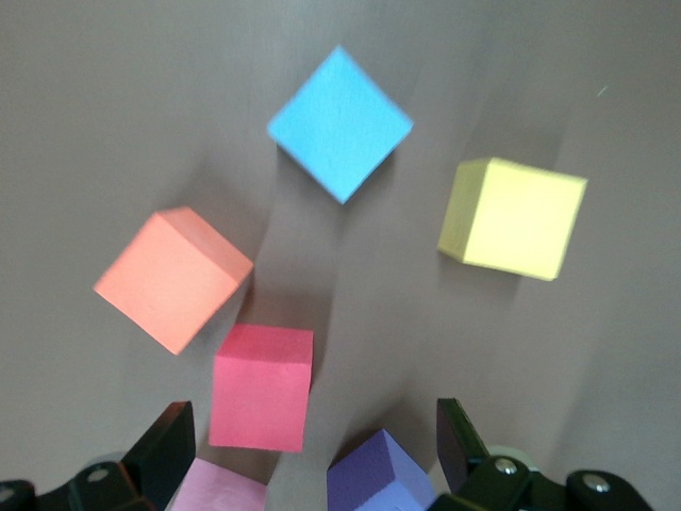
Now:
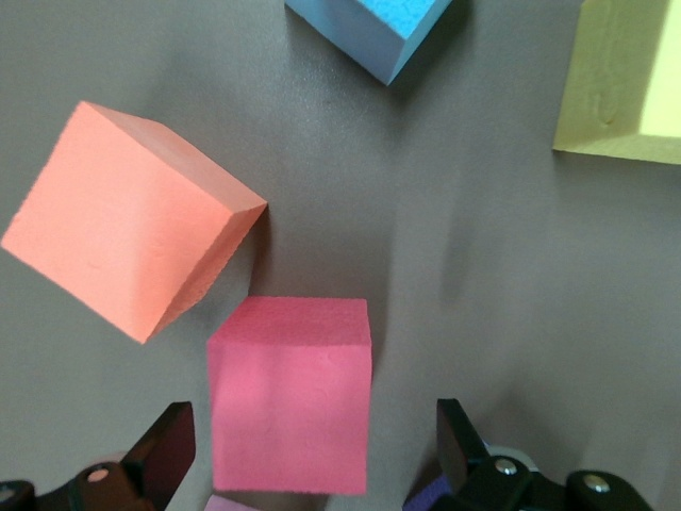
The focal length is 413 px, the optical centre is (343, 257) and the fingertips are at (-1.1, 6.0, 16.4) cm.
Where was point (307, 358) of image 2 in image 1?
[273, 369]
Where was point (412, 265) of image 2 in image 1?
[344, 311]
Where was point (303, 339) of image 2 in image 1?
[272, 357]
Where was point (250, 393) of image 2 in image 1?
[236, 389]
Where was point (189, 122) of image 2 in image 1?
[208, 206]
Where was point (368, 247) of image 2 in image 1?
[317, 297]
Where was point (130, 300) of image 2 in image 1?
[170, 329]
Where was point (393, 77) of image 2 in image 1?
[343, 201]
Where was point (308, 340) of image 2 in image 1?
[274, 358]
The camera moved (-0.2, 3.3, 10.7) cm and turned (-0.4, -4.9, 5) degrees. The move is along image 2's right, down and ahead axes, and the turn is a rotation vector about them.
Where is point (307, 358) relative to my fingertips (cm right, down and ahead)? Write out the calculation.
In image 1: (273, 369)
Lens distortion: small
With the camera's turn undone = (273, 369) rotated by (0.4, 4.9, -5) degrees = (319, 369)
Parallax in x = 319 - 307 = 12 px
Pixels from centre = 319 - 343 = -24 px
Depth = (focal length * move right - pixels from centre * move ahead) / parallax = (413 * (-0.2) - (-24) * 10.7) / 12 = (-82.6 - (-256.8)) / 12 = 174.2 / 12 = 14.5 cm
Right of the camera = (x - centre x) * depth / focal length = (307 - 343) * 14.5 / 413 = -1.3 cm
Down from the camera = (y - centre y) * depth / focal length = (358 - 257) * 14.5 / 413 = 3.5 cm
From the fingertips = (right, down, depth) - fingertips = (-1.3, 3.5, 14.5) - (-1.1, 6.0, 16.4) = (-0.2, -2.5, -1.9) cm
Would the fingertips close on that exact spot? no
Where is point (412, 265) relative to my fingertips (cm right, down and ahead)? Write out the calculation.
In image 1: (344, 311)
Lens distortion: small
With the camera's turn undone = (344, 311) rotated by (0.4, 4.9, -5) degrees = (384, 306)
Parallax in y = 306 - 265 = 41 px
Pixels from centre = 306 - 257 = 49 px
Depth = (focal length * move down - pixels from centre * move ahead) / parallax = (413 * 3.3 - 49 * 10.7) / 41 = (1362.9 - 524.3) / 41 = 838.6 / 41 = 20.5 cm
Right of the camera = (x - centre x) * depth / focal length = (412 - 343) * 20.5 / 413 = 3.4 cm
Down from the camera = (y - centre y) * depth / focal length = (265 - 257) * 20.5 / 413 = 0.4 cm
From the fingertips = (right, down, depth) - fingertips = (3.4, 0.4, 20.5) - (-1.1, 6.0, 16.4) = (4.5, -5.6, 4.1) cm
Would the fingertips close on that exact spot? no
